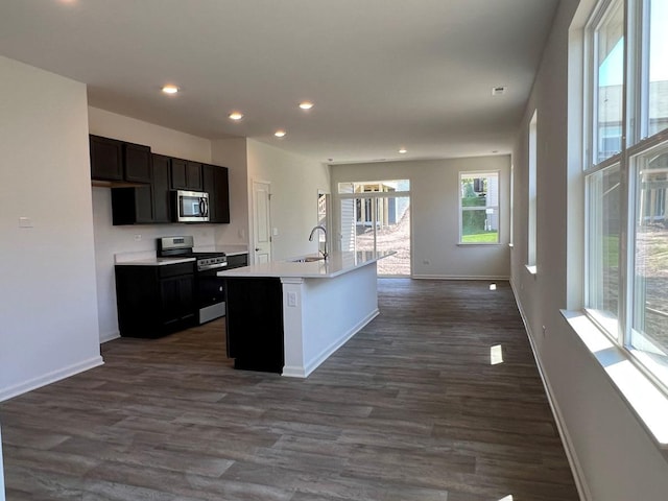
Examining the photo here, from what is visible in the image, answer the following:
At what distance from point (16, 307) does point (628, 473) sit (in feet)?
13.8

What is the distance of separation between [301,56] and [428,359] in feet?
9.66

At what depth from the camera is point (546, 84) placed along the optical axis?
12.2 ft

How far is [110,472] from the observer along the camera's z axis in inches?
99.6

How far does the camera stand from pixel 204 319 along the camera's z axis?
6.23 metres

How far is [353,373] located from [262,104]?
126 inches

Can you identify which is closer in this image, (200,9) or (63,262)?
(200,9)

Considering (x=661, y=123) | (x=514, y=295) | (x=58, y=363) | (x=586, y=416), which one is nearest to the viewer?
(x=661, y=123)

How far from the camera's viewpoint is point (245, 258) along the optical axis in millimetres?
7293

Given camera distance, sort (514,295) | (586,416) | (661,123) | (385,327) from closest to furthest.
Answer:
(661,123), (586,416), (385,327), (514,295)

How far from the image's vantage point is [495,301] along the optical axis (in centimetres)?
747

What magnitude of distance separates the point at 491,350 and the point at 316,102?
329 cm

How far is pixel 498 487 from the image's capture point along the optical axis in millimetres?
2293

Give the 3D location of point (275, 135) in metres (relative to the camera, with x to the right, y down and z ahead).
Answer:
(-0.90, -1.76, 7.17)

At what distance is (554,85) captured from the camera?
10.7 feet

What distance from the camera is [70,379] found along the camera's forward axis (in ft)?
13.5

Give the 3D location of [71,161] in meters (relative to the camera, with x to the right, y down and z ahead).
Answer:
(-2.40, -0.81, 4.29)

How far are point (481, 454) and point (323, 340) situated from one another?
2.13m

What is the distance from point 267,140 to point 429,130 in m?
2.57

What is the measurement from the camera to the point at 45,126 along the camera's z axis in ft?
13.3

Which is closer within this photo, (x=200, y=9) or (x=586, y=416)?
(x=586, y=416)

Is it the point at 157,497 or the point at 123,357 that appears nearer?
the point at 157,497

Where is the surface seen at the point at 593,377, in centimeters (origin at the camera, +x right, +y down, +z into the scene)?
(112, 55, 204)
